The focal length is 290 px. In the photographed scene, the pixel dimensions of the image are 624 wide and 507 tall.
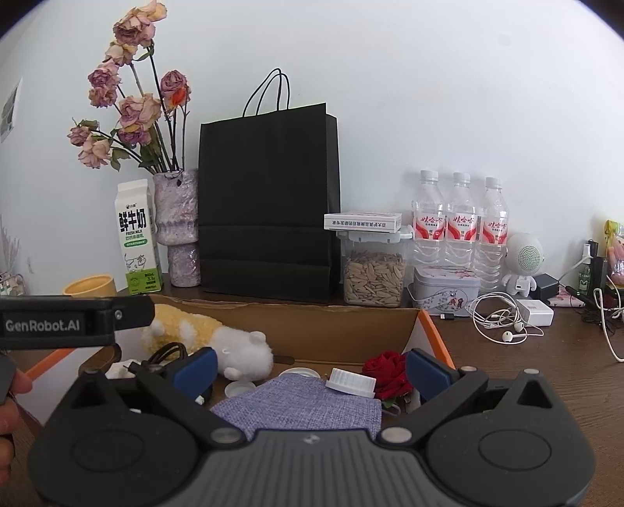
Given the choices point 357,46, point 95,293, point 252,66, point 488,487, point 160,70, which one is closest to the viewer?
point 488,487

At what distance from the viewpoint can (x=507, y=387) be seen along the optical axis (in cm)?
7.1

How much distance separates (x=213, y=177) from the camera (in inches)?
18.76

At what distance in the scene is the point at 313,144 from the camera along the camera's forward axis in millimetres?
411

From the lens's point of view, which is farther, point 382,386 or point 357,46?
point 357,46

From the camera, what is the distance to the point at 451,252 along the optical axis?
1.540ft

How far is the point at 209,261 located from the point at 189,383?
0.460 m

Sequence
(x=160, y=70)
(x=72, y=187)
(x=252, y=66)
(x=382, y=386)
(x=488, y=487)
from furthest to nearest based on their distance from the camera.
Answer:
(x=72, y=187) > (x=160, y=70) > (x=252, y=66) > (x=382, y=386) > (x=488, y=487)

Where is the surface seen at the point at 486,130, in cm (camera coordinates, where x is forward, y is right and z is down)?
(42.1, 32.8, -28.6)

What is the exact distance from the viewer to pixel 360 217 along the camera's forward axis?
0.381m

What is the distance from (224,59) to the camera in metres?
0.489

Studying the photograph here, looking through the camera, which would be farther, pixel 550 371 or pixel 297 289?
pixel 297 289

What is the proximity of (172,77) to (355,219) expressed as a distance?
39.9cm

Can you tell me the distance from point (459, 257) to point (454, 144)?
213 mm

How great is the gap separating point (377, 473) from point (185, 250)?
1.885 feet

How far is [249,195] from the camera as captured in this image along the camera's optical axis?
46.9 cm

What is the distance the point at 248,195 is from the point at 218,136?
129 millimetres

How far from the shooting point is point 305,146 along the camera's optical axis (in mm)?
417

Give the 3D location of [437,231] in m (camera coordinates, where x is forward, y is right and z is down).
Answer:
(0.464, 0.215, -0.087)

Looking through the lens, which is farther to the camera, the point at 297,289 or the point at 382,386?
the point at 297,289

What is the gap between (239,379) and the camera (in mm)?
246

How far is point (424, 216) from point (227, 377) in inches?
15.74

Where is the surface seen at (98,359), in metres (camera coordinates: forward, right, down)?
(0.228, -0.219, 0.079)
